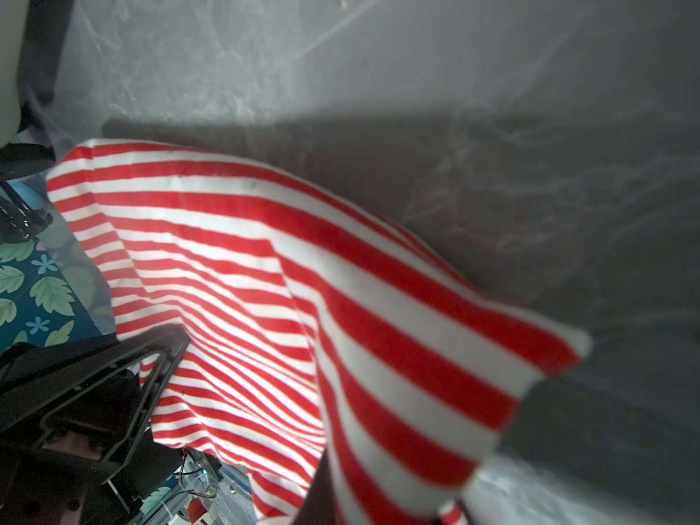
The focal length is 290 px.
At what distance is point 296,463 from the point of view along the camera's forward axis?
0.152 m

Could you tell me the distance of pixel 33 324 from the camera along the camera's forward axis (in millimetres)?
560

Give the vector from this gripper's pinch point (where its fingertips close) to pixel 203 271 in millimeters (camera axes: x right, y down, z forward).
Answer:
(-59, -45, 19)

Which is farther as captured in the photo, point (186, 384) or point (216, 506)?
point (216, 506)

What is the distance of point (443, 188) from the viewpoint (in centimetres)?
6.0

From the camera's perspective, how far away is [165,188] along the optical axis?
0.105 meters

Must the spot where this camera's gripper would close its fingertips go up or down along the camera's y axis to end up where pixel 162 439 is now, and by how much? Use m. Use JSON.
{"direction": "down", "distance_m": 0.057}

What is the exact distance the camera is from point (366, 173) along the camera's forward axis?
0.070 metres

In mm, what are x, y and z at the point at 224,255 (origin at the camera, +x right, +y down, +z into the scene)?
(-41, -2, 99)

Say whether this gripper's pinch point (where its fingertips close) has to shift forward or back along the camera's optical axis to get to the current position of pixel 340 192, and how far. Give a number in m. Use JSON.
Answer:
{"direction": "back", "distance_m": 0.019}

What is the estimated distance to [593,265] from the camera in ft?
0.165

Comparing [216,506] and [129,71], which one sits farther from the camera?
[216,506]

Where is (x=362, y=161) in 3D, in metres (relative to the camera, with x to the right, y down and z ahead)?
(0.003, -0.023, 0.069)

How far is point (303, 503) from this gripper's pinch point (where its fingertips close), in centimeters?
4.2

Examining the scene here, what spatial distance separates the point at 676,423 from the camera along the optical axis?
0.053 m

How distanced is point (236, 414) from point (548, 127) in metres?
0.186

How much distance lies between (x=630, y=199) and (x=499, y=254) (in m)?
0.022

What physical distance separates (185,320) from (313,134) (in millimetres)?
133

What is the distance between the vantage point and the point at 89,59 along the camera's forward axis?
13.1 cm

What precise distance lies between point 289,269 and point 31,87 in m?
0.245

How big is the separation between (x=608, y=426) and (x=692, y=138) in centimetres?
5.5

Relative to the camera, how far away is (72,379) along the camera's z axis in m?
0.155

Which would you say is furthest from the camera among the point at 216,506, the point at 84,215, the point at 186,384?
the point at 216,506

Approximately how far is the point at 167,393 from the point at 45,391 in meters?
0.054

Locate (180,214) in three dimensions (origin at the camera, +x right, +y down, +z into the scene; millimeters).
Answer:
(-58, -16, 104)

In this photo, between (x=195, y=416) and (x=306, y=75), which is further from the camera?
(x=195, y=416)

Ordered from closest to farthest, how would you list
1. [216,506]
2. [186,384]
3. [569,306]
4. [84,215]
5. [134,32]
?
[569,306] < [134,32] < [84,215] < [186,384] < [216,506]
